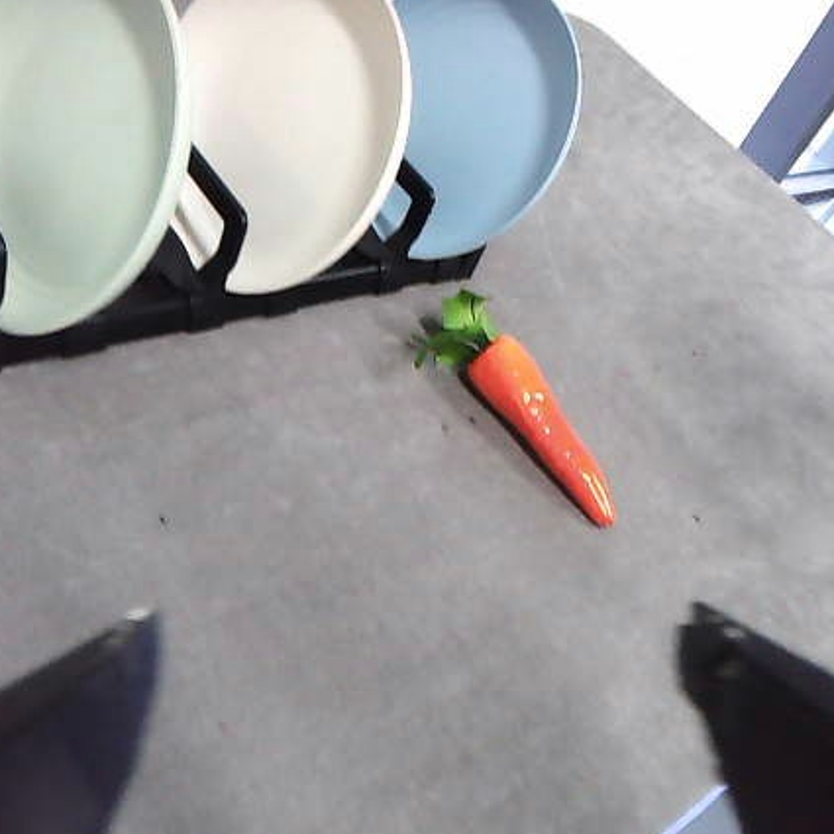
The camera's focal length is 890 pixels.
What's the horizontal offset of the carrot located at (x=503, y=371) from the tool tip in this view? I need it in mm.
Roughly 50mm to the right.
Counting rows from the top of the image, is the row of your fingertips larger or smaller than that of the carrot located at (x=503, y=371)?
The row number is larger for the fingertips.
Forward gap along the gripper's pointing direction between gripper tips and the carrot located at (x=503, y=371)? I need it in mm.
434mm forward.
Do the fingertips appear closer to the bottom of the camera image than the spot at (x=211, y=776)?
No.
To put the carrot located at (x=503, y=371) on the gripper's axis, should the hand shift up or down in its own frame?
Shift down.
